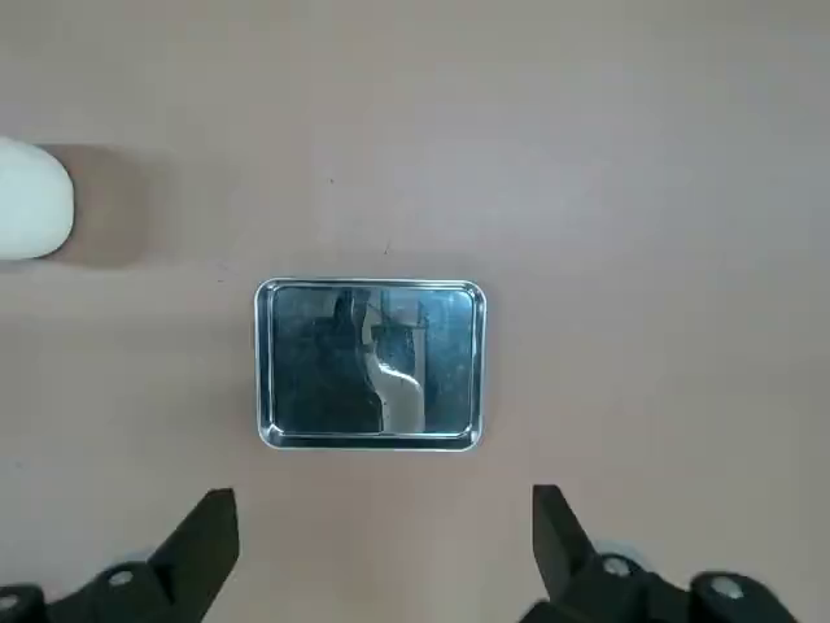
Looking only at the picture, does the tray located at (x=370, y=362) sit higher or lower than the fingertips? higher
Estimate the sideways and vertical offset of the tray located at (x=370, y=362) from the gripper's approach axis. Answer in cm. left by 4.8 cm, down by 5.4 cm
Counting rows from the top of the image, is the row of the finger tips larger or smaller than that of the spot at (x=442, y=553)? smaller
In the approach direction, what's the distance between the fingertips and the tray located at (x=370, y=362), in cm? 43.5 cm
